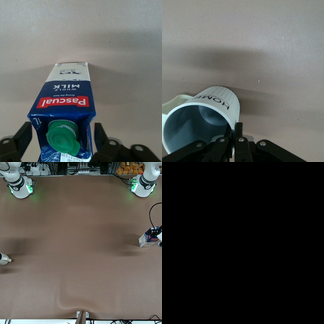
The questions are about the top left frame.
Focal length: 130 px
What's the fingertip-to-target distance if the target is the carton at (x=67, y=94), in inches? Around 1.9 inches to the carton at (x=67, y=94).
